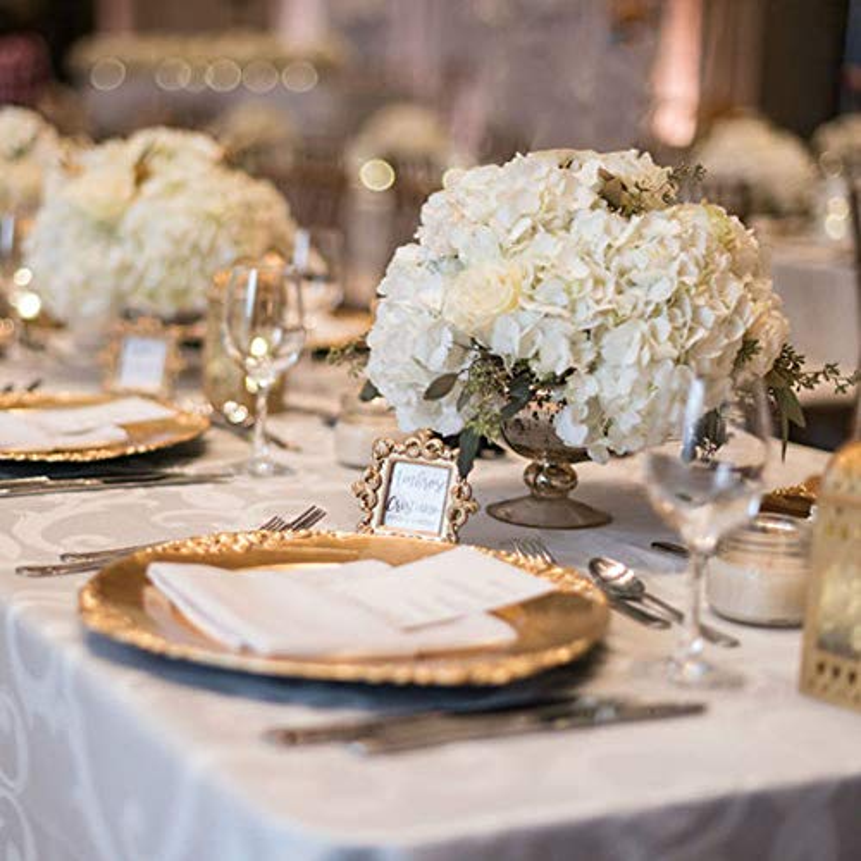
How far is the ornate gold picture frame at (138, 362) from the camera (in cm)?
266.5
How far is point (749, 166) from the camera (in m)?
5.887
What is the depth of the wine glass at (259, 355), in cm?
227.6
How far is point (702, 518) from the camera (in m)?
1.698
